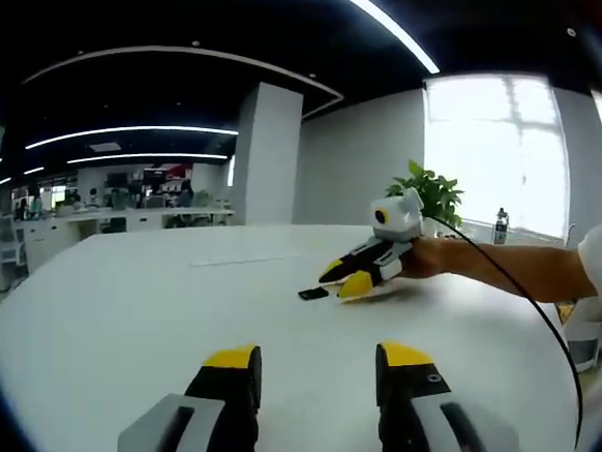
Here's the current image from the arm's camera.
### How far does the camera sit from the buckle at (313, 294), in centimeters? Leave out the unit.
30.1

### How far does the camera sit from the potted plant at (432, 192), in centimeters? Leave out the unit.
78.2

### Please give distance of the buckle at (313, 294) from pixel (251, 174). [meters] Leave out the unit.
2.491

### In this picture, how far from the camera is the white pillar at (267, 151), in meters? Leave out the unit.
2.639

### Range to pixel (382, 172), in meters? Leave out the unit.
2.538

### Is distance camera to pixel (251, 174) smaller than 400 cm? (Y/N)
Y

